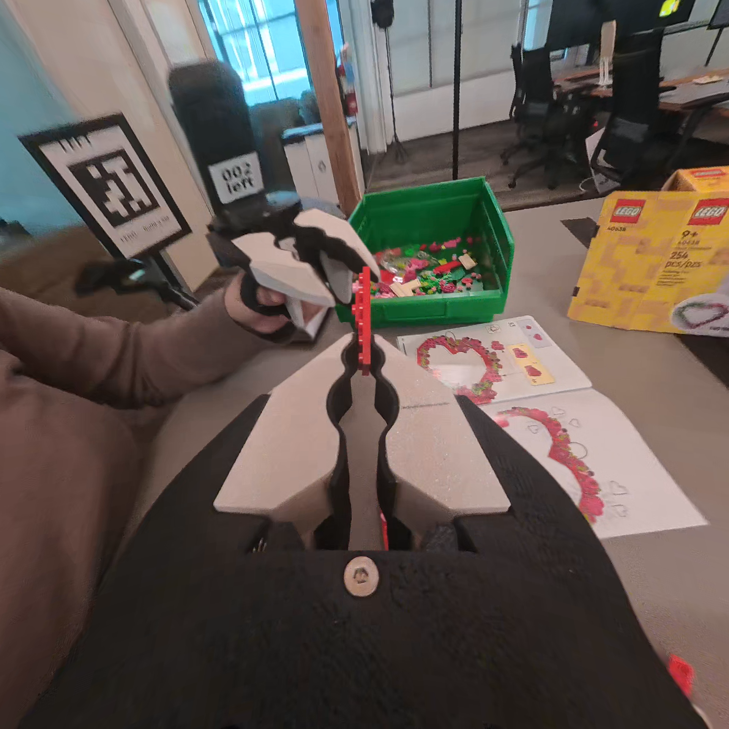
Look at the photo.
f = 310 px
Of the grey table located at (651, 572) and the open instruction booklet located at (514, 366), the more remote from the camera is the open instruction booklet.
The distance from the camera to the green bin located at (434, 311) comes out to 15 inches.
The z-distance from the camera to the thin red lego plate located at (361, 315) is 6 inches.
In the real scene, the yellow box located at (651, 269) and the thin red lego plate located at (361, 315) are separated by 13 inches, point to point.
Depth comparison of pixel (121, 7) and the yellow box located at (651, 269): the farther is pixel (121, 7).
The range from the camera to pixel (64, 542) is 9 inches.
The distance from the camera to pixel (117, 463) is 11 inches.
In the real scene, the green bin located at (434, 311) and the open instruction booklet located at (514, 366) are separated by 4 inches, point to point.
